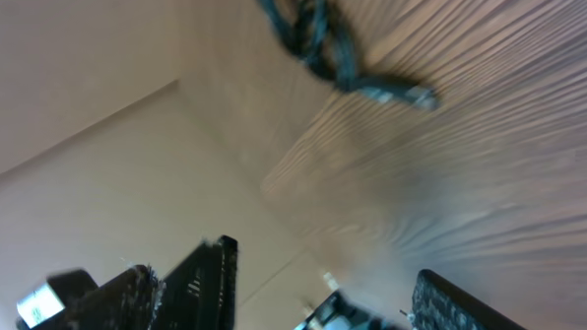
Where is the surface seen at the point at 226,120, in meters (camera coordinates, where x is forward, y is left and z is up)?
(0.748, 0.158, 0.104)

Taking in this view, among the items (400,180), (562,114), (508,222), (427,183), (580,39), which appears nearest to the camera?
(580,39)

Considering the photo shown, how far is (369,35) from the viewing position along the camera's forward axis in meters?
0.252

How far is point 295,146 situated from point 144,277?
43.0 centimetres

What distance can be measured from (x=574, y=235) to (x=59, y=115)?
0.866 m

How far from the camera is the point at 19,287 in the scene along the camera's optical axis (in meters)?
0.757

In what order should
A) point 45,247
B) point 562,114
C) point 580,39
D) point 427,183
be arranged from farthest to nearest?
point 45,247 → point 427,183 → point 562,114 → point 580,39

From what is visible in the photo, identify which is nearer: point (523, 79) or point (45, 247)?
point (523, 79)

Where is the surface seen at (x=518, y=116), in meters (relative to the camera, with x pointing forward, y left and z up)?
(0.198, -0.139, 0.030)

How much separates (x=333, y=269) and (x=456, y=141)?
63.2 centimetres

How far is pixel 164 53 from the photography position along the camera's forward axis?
76.1 centimetres

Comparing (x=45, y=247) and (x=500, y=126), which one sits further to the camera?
(x=45, y=247)

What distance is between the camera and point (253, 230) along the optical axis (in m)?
0.917

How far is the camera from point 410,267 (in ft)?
1.470

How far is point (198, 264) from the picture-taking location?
0.185 metres

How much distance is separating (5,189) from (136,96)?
0.401 m

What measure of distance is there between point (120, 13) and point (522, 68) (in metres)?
0.631

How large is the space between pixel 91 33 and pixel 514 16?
2.118ft

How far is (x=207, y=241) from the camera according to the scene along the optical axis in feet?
2.890

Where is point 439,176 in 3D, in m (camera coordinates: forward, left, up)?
(0.287, -0.131, -0.011)

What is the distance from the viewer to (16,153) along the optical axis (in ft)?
2.298

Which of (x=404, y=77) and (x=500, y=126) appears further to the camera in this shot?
(x=404, y=77)

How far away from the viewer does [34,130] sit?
2.228 feet
